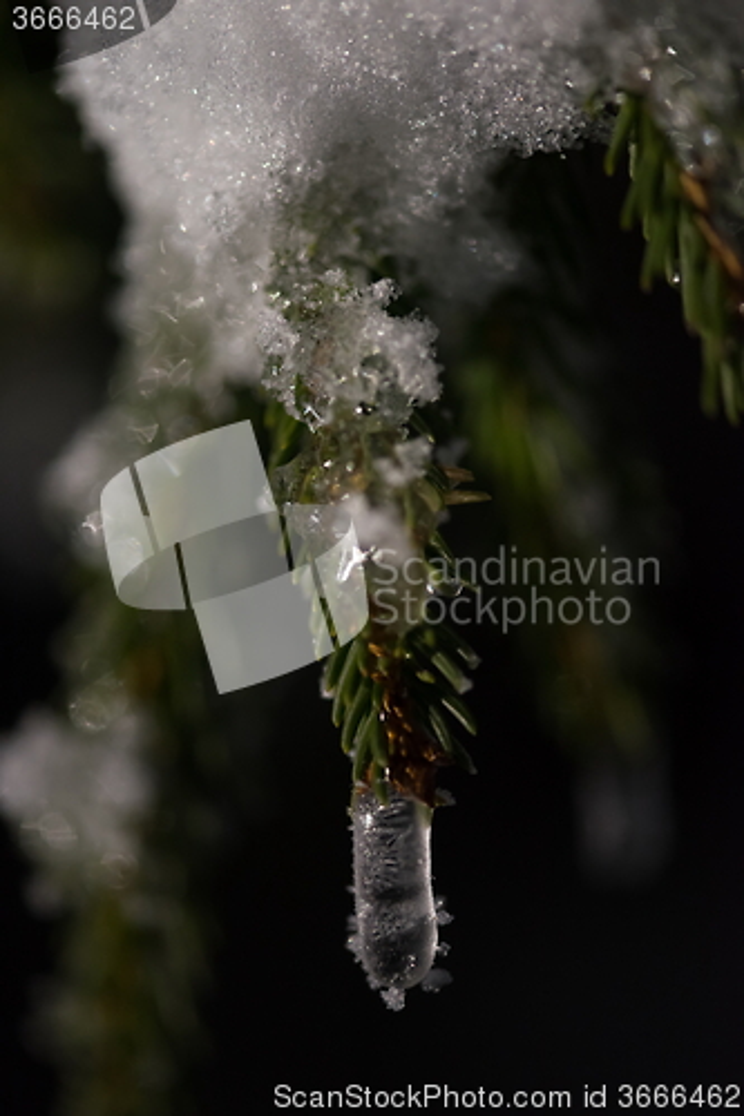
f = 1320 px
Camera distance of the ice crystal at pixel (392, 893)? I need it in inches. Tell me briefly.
The ice crystal at pixel (392, 893) sits 7.8 in from the camera.
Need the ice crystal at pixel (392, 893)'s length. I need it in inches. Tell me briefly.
In real life, the ice crystal at pixel (392, 893) is about 1.3 in long.
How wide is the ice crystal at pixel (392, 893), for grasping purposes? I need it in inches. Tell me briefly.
The width of the ice crystal at pixel (392, 893) is 0.4 in.
